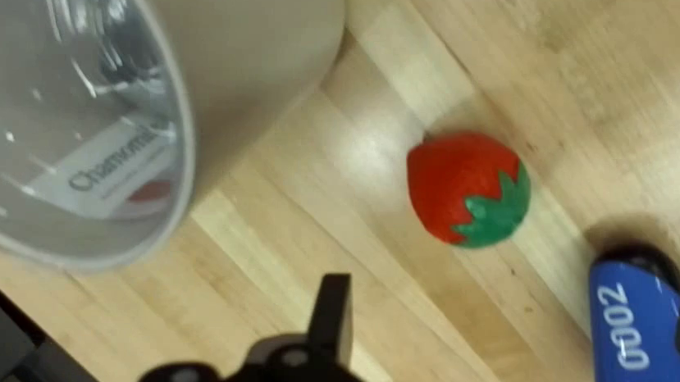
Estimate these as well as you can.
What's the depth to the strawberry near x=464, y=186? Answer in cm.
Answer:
about 20.7 centimeters
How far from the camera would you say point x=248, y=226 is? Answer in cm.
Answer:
about 30.3 centimeters
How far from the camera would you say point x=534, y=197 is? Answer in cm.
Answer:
about 23.9 centimeters
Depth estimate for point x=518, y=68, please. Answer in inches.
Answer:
about 8.7 inches
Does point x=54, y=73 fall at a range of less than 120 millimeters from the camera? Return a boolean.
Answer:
false
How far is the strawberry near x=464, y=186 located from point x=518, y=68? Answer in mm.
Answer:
about 51 millimeters
